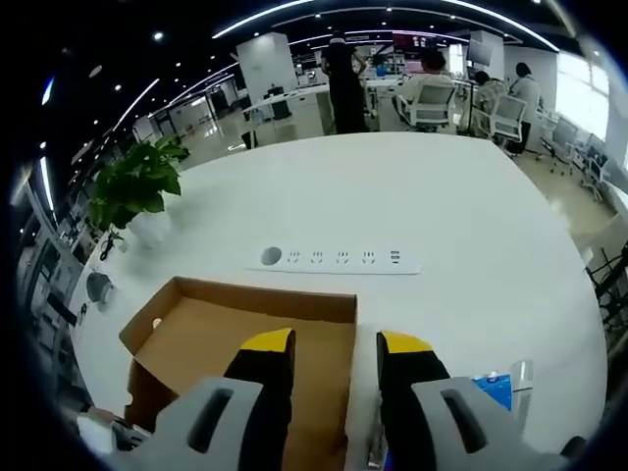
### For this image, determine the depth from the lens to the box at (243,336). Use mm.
Roughly 222 millimeters.

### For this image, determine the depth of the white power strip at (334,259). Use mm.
Roughly 336 millimeters.

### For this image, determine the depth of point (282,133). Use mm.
Roughly 3414 millimeters.

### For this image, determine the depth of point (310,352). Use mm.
Roughly 200 millimeters.

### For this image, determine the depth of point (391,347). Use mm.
Roughly 82 millimeters.

